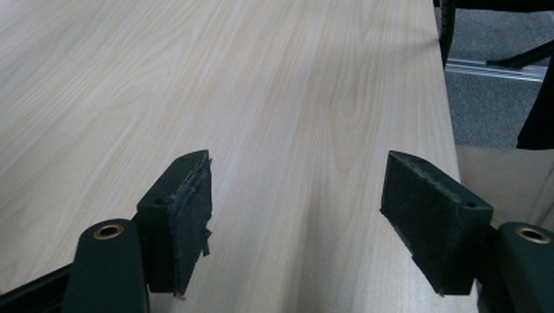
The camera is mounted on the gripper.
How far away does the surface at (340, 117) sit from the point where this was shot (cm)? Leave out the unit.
22.2
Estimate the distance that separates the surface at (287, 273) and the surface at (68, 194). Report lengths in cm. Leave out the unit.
14.6
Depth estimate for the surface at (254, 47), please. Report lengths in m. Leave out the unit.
0.277
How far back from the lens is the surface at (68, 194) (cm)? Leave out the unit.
18.9
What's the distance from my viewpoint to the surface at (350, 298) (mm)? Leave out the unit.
149
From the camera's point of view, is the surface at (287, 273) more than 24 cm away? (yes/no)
No.
